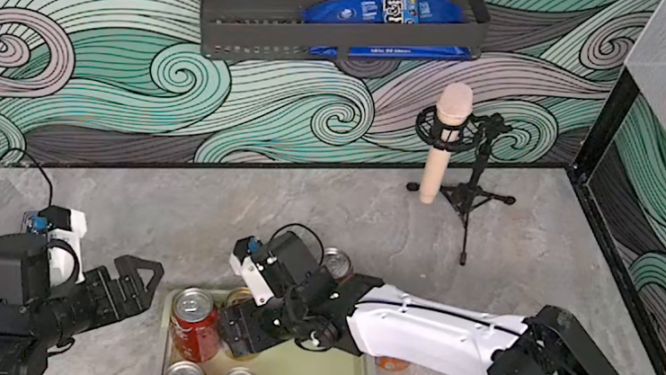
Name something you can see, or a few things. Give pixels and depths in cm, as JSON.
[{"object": "blue snack bag", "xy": [437, 9], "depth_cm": 93.9}, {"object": "beige microphone", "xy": [457, 101], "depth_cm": 91.7}, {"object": "black microphone tripod stand", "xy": [468, 143], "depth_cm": 94.9}]
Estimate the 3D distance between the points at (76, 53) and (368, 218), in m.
0.58
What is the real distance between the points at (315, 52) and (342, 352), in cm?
43.7
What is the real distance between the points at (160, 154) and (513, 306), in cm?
67.6
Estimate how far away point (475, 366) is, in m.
0.55
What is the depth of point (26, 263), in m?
0.63
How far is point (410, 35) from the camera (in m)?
0.90
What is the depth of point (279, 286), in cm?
75.3
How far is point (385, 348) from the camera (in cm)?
64.7
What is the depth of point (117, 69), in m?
1.12
